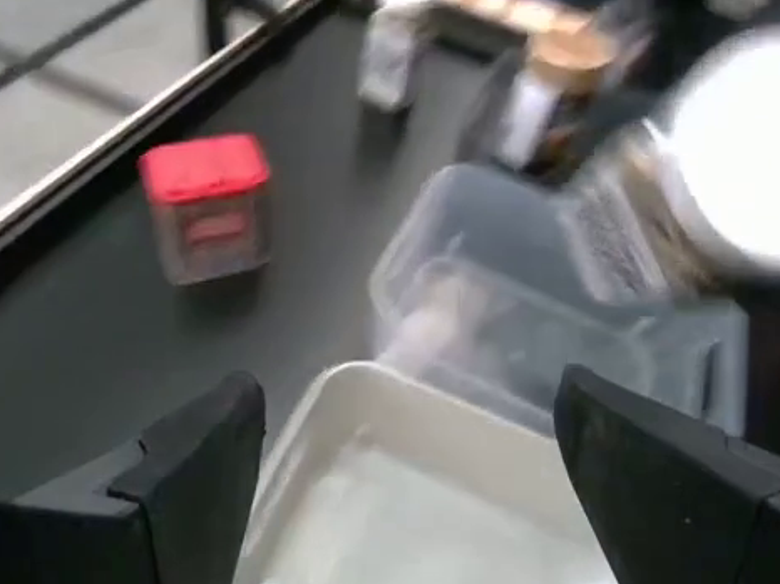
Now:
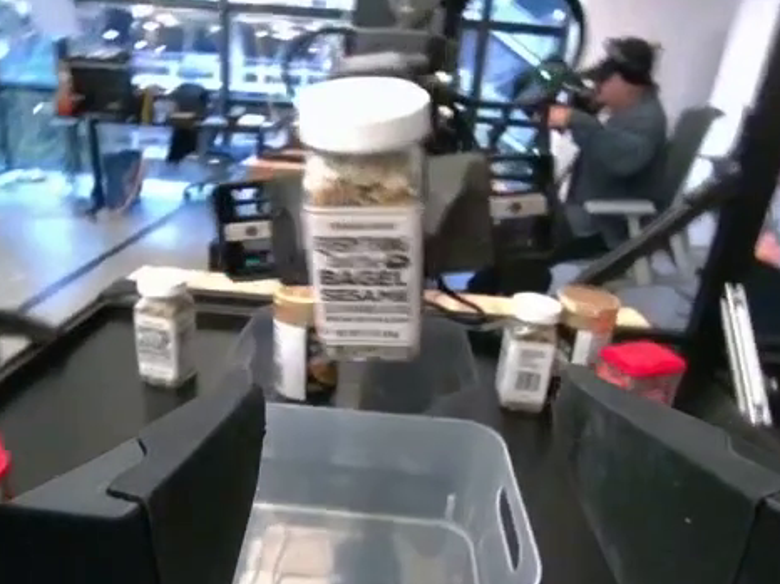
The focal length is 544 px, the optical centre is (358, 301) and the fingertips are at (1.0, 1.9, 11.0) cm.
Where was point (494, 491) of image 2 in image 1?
[707, 337]
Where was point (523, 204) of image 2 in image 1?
out of view
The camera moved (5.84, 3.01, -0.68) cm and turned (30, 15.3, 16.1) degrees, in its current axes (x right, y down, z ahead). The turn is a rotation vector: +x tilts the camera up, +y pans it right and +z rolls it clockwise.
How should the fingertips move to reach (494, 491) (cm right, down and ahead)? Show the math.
In image 1: (707, 337)
Lens distortion: small
With the camera's turn undone = (707, 337) rotated by (-30, -15.3, -16.1) degrees = (595, 546)
Disparity in x = 595 - 494 = 101 px
Pixels from centre = 595 - 358 = 237 px
Depth = (focal length * move right - pixels from centre * move ahead) / disparity = (544 * 5.84 - 237 * (-0.68)) / 101 = (3176.96 - (-161.16)) / 101 = 3338.12 / 101 = 33.1 cm
Right of the camera = (x - centre x) * depth / focal length = (494 - 358) * 33.1 / 544 = 8.3 cm
Down from the camera = (y - centre y) * depth / focal length = (491 - 301) * 33.1 / 544 = 11.6 cm
From the fingertips = (right, down, depth) - fingertips = (8.3, 11.6, 33.1) - (1.0, 1.9, 11.0) = (7.3, 9.7, 22.1) cm
Between the fingers? no
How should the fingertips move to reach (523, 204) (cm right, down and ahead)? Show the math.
In image 1: out of view, so can't triangulate
Estimated depth: about 28.8 cm
Right of the camera = (x - centre x) * depth / focal length = (523 - 358) * 28.8 / 544 = 8.7 cm
Down from the camera = (y - centre y) * depth / focal length = (204 - 301) * 28.8 / 544 = -5.1 cm
From the fingertips = (right, down, depth) - fingertips = (8.7, -5.1, 28.8) - (1.0, 1.9, 11.0) = (7.7, -7.0, 17.8) cm
Between the fingers? no
